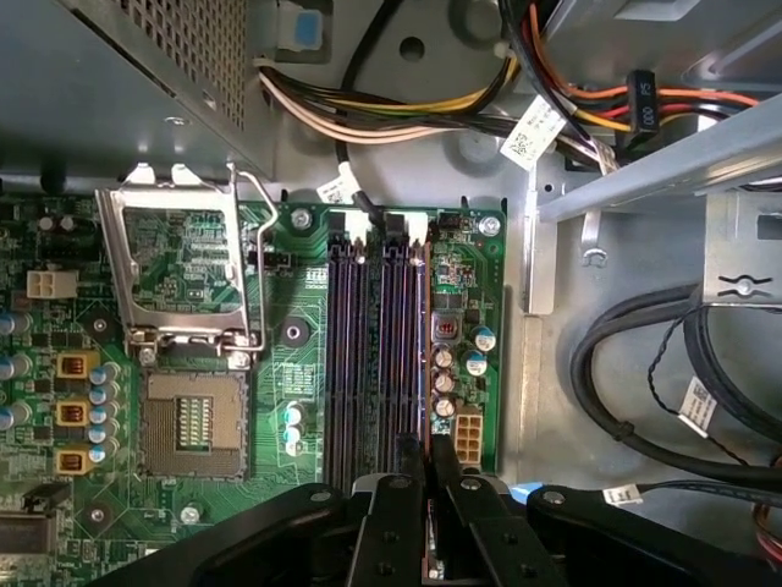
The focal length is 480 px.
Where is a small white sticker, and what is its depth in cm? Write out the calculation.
Position in the image: (541, 122)
Opposite edges: (518, 123), (548, 144)
Size in pixels = √((548 - 518)² + (144 - 123)²) = 37 px
Real size ≈ 1.2 cm
Depth = focal length × real size / size in pixels = 480 × 1.2 / 37 = 15.6 cm
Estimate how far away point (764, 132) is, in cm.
7.4
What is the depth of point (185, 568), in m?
0.075
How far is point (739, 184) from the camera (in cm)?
13.3
